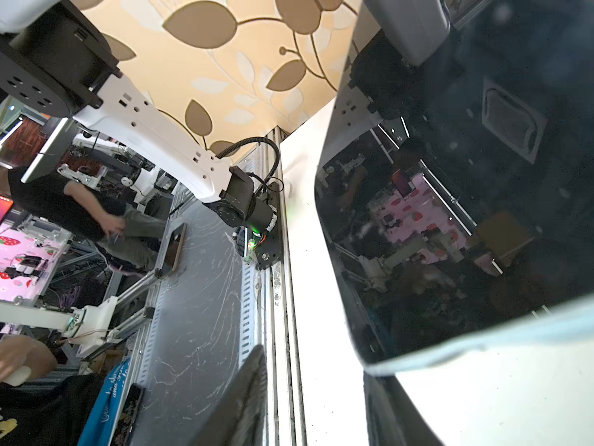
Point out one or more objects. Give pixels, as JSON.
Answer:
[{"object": "pale phone case", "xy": [526, 326]}]

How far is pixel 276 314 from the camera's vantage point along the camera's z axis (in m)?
0.442

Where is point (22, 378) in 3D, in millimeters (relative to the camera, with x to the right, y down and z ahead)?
(-826, 438, 831)

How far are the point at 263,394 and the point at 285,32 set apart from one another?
0.661 metres

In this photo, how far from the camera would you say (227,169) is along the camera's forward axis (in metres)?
0.448

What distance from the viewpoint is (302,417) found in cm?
34.1

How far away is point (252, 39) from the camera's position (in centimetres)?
57.0

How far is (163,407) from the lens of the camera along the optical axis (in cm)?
55.0

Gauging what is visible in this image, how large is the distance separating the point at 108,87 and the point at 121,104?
0.063 feet

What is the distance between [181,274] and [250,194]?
40.5cm

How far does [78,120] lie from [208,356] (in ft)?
1.388

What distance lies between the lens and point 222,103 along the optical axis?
0.676 m

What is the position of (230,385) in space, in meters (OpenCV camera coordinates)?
(-0.019, 0.044, 0.075)

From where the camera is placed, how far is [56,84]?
0.897 feet

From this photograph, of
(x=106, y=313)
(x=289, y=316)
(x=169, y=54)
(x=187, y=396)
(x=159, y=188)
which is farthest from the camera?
(x=159, y=188)

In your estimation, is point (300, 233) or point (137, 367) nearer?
point (300, 233)

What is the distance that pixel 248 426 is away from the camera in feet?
0.256

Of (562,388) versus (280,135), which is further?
(280,135)
